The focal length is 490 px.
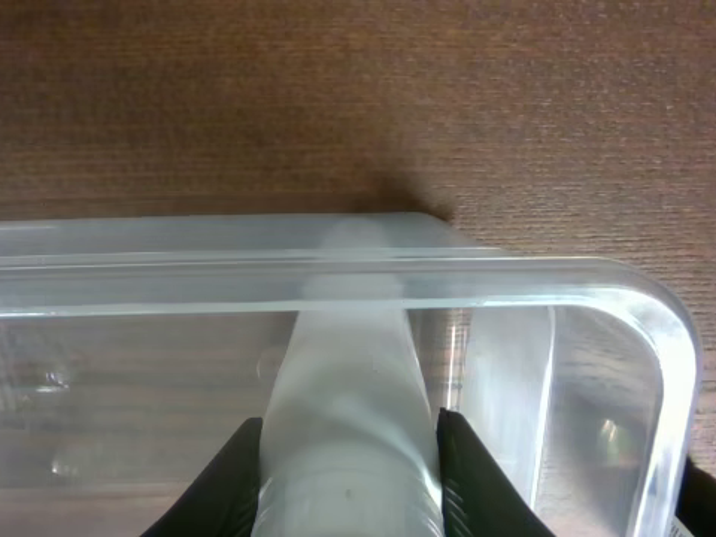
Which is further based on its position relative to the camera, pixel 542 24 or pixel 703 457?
pixel 703 457

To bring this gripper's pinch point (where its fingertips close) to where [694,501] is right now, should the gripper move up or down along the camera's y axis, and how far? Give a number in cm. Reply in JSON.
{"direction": "down", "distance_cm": 5.5}

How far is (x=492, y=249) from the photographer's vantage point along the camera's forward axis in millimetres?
176

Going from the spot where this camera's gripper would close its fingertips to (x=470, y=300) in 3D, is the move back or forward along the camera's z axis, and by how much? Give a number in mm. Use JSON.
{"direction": "back", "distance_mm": 20}

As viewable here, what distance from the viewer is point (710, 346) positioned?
0.644 ft

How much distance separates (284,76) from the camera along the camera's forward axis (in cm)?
15.4

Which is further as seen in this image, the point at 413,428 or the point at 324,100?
the point at 324,100

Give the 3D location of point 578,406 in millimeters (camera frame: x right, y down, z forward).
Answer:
(86, 54, 195)

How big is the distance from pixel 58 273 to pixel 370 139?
0.370ft

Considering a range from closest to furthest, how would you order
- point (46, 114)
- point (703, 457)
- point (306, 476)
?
point (306, 476) < point (46, 114) < point (703, 457)

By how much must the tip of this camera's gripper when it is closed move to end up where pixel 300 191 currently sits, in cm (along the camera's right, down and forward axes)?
(-1.4, -6.1, 7.0)

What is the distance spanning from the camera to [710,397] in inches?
8.01

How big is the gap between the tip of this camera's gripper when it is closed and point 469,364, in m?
0.105

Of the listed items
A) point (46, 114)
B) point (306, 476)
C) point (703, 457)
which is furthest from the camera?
point (703, 457)

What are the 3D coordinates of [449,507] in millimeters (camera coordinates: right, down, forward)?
(14, 37, 75)

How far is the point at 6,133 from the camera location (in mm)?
151

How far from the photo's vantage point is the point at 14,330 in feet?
0.564

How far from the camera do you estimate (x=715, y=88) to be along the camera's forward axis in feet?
0.547

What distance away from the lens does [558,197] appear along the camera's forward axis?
0.569 ft

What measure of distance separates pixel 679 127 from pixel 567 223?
0.047 m

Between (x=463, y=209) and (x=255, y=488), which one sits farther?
(x=463, y=209)

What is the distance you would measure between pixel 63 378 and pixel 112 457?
0.039m

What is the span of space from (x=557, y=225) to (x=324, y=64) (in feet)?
0.322

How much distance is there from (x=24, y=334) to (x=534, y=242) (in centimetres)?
19.1

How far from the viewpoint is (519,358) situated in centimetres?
18.5

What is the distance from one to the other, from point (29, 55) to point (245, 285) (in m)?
0.133

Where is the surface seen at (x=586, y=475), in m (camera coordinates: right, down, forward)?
(0.095, 0.086, 0.207)
